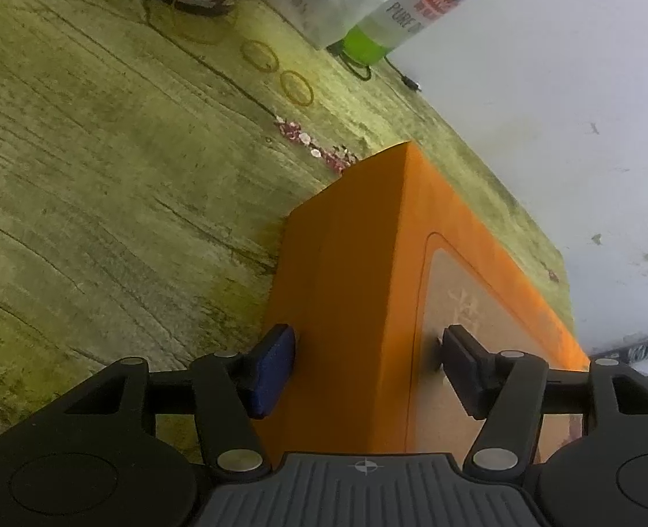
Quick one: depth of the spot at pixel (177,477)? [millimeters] 59 mm
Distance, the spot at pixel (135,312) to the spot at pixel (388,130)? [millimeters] 266 mm
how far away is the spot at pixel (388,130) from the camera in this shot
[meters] 0.351 m
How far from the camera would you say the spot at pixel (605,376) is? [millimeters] 80 mm
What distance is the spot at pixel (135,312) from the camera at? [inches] 6.2 in
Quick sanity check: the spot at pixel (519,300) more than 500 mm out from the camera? no
